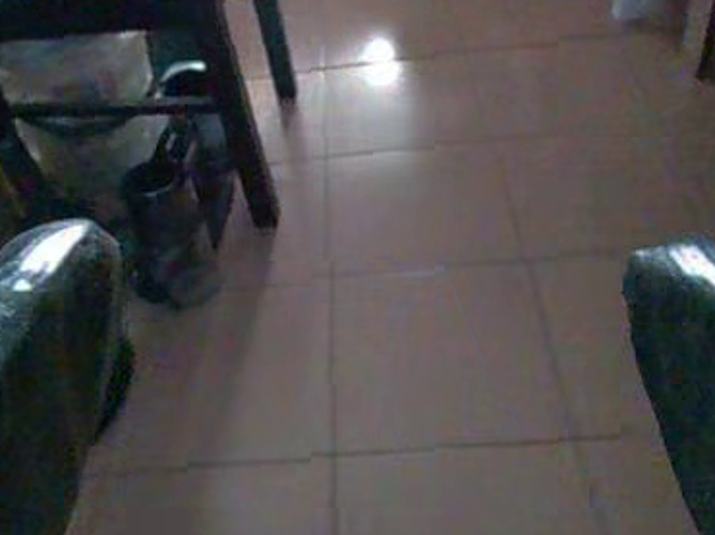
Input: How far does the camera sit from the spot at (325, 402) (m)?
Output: 0.974
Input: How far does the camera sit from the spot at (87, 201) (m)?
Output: 1.202
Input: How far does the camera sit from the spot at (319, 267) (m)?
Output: 1.128
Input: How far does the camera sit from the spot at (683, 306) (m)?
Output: 0.088
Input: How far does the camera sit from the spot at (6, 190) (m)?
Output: 1.271
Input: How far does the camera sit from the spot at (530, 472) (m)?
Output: 0.893
